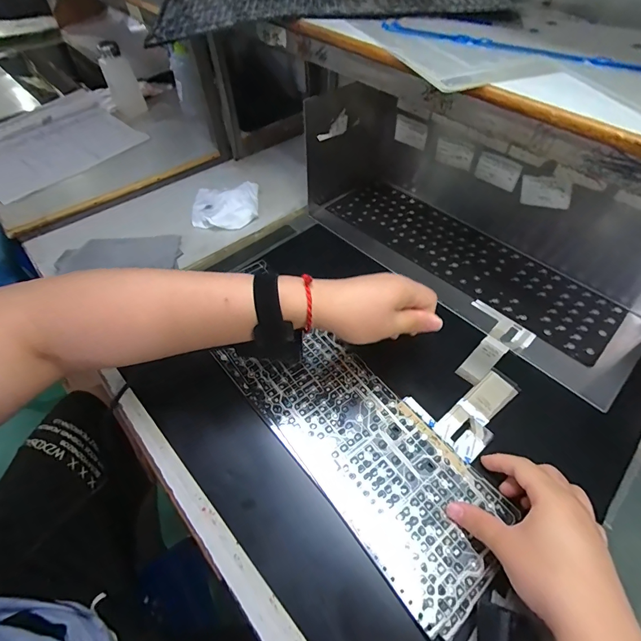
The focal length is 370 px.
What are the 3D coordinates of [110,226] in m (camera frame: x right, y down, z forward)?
(-0.331, -0.148, 0.578)

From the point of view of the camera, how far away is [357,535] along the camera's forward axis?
314 millimetres

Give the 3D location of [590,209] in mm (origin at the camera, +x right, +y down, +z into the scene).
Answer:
(410, -169, 556)

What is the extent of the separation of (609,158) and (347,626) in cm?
39.9

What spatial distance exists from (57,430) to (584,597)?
0.704 meters

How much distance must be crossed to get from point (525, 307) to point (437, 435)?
22.9cm

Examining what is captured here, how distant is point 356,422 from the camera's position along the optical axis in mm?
377

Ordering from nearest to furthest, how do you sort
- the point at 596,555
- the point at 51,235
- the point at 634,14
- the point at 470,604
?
the point at 596,555, the point at 470,604, the point at 634,14, the point at 51,235

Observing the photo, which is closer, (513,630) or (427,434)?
(513,630)

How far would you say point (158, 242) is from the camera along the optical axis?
545 mm

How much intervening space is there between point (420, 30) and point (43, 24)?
1.148m

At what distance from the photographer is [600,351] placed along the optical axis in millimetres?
437

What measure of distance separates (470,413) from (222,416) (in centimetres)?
25.9

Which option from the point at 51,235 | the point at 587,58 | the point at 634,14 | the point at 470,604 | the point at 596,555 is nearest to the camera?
the point at 596,555

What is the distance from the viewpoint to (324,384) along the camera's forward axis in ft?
1.325

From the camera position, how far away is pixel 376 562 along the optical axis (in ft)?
0.988

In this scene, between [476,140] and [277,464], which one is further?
[476,140]

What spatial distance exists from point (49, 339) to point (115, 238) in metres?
0.318

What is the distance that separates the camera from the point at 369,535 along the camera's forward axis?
31.4 cm

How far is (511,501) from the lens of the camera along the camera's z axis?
32.9 cm

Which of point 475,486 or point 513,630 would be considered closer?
point 513,630

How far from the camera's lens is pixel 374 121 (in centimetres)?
57.7

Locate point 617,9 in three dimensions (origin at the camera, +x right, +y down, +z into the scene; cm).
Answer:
(34.1, -35.7, 42.1)
